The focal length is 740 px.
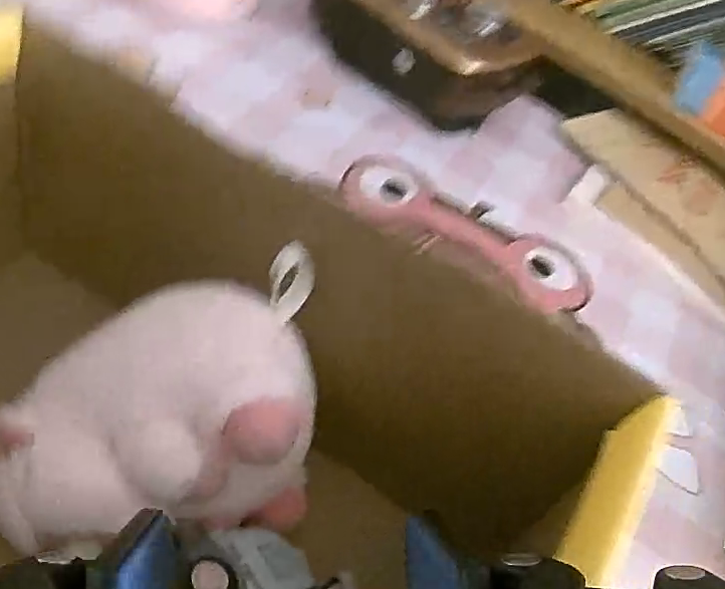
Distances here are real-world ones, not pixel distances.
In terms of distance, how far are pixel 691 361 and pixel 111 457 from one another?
30.2cm

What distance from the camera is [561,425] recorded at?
0.207 m

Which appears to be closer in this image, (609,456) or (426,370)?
(609,456)

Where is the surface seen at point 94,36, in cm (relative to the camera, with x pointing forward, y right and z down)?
(42.5, -16.1, -16.2)

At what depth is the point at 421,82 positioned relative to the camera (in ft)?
1.406

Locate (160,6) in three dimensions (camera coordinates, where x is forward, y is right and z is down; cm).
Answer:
(44.8, -12.6, -18.8)

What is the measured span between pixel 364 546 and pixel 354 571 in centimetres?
1.0

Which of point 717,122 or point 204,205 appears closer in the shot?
point 204,205

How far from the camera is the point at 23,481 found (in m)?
0.196

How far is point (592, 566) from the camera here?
0.152m

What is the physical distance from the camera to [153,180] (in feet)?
0.771

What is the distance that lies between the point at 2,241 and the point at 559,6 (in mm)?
444

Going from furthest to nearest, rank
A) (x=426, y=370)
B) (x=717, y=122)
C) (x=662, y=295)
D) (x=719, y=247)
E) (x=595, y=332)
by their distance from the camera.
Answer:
1. (x=717, y=122)
2. (x=719, y=247)
3. (x=662, y=295)
4. (x=595, y=332)
5. (x=426, y=370)

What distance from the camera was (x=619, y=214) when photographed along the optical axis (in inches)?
17.11

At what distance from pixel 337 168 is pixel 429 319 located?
0.662 ft

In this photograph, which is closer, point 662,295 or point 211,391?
point 211,391

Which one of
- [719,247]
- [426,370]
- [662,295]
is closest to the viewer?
[426,370]

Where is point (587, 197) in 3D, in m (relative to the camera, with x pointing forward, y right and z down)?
(0.440, 0.137, -0.060)

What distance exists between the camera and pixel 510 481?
0.228 meters

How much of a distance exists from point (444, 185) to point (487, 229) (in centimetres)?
3.7

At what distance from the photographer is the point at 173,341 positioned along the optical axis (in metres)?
0.207

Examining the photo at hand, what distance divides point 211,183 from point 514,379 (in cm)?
10.6

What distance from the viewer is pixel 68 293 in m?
0.296
